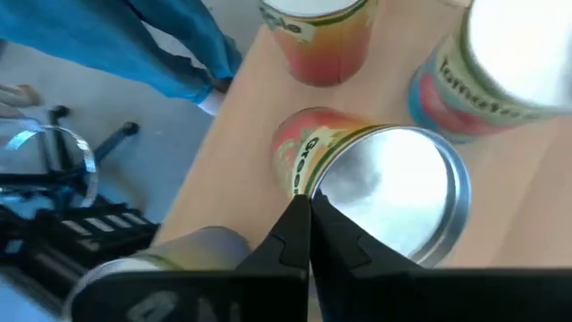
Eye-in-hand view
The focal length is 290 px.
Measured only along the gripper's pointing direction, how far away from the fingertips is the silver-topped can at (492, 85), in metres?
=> ~0.023 m
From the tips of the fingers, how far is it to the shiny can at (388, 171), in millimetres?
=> ~45 mm
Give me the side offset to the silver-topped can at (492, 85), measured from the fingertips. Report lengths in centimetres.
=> right 7.2 cm
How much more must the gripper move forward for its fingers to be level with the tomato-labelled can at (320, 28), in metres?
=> ~0.056 m
